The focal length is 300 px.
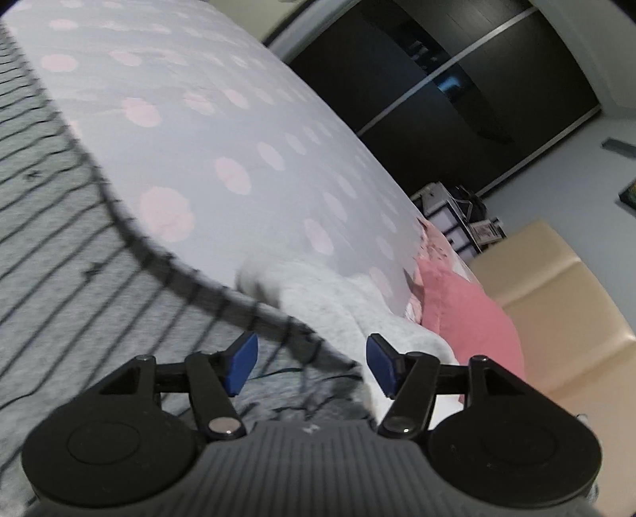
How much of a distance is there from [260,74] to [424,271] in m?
0.748

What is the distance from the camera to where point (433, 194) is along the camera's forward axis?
1.597 metres

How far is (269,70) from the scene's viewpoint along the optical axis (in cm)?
86.2

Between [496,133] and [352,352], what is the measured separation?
2.202 meters

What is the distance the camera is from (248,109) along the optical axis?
1.837 ft

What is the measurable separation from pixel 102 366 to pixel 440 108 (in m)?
2.227

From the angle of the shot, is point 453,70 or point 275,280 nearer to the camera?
point 275,280

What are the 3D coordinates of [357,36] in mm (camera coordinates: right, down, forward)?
(296, -1654, 1636)

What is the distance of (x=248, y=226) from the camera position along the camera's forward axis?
0.372 metres

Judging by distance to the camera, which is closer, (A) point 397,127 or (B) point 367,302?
(B) point 367,302

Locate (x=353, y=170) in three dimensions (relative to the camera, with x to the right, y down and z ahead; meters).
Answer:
(0.112, -0.293, 0.857)

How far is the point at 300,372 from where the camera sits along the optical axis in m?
0.194

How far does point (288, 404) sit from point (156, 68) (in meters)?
0.568

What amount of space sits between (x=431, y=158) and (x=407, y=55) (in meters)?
0.779

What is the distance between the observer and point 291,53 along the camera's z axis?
180.6 centimetres

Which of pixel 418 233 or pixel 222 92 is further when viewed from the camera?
pixel 418 233

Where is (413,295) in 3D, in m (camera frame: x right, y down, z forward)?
(0.234, 0.064, 0.681)

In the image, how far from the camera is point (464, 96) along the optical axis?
5.372 ft

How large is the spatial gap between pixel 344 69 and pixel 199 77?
172.9cm

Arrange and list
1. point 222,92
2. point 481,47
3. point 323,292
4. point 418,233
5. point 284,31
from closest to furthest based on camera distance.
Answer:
point 323,292 < point 222,92 < point 418,233 < point 481,47 < point 284,31

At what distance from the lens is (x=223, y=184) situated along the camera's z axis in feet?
1.245

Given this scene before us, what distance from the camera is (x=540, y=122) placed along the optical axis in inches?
59.59

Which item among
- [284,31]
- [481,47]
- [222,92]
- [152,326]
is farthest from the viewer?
[284,31]
